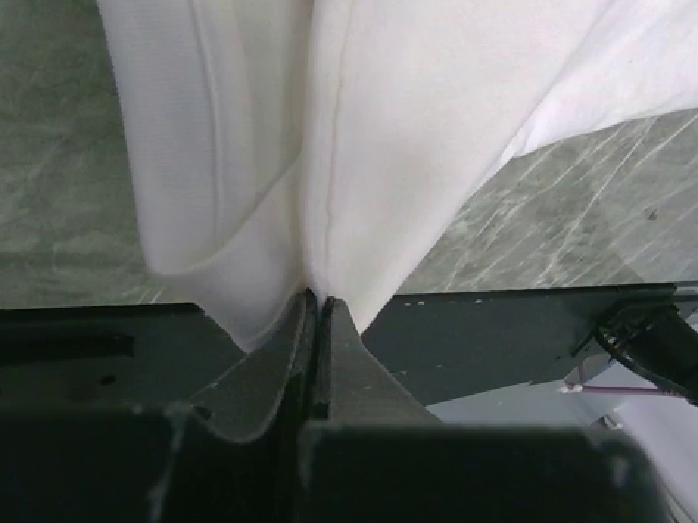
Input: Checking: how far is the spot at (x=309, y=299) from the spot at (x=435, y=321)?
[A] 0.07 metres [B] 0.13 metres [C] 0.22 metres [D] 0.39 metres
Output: [C]
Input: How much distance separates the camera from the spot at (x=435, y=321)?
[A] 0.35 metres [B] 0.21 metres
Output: [A]
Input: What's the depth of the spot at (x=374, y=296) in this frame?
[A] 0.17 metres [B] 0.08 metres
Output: [A]
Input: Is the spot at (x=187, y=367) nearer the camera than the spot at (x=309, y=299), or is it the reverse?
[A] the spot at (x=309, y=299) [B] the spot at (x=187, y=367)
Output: [A]
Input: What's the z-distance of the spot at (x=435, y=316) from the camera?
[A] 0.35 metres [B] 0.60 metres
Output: [A]
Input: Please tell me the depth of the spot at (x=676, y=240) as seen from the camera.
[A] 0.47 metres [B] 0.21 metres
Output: [A]
